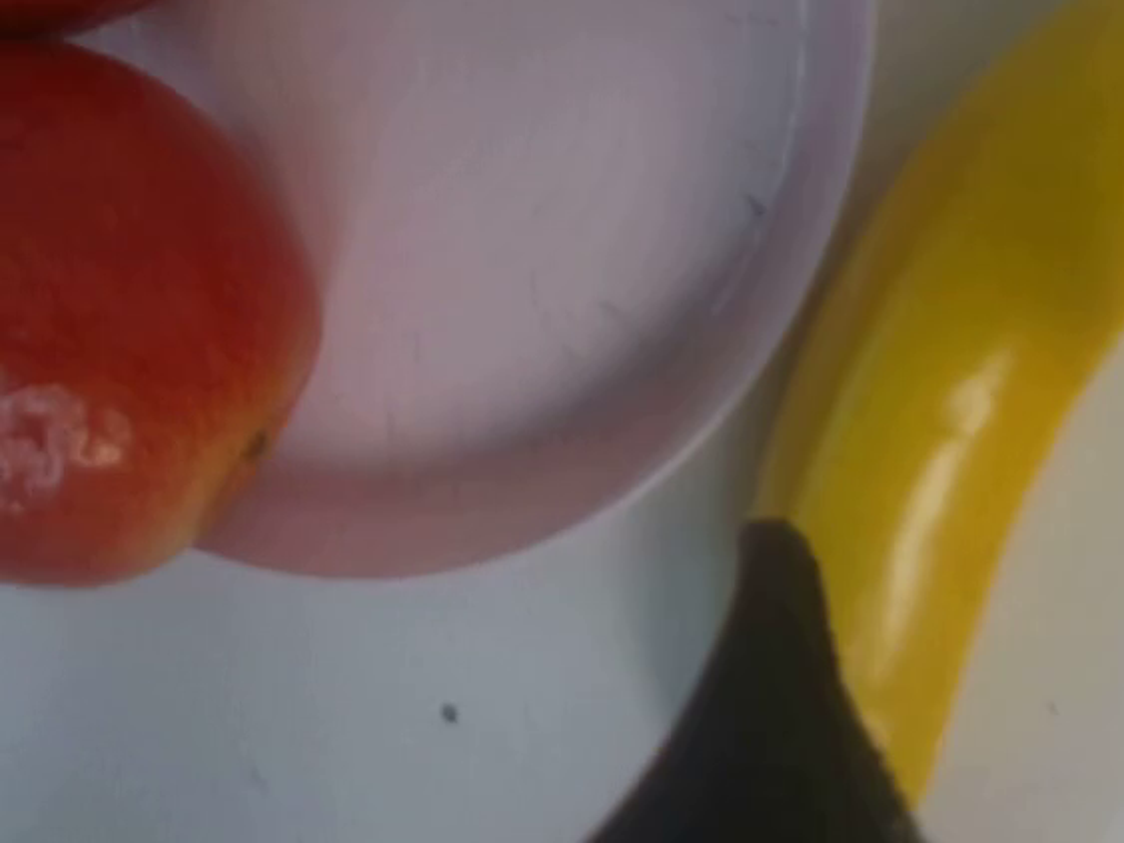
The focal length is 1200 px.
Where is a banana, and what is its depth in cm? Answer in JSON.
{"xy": [1121, 134], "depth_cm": 15.1}
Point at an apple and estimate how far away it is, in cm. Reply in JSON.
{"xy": [162, 304], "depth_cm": 17.3}
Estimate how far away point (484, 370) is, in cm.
21.6
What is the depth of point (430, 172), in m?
0.211
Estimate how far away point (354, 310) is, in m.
0.220
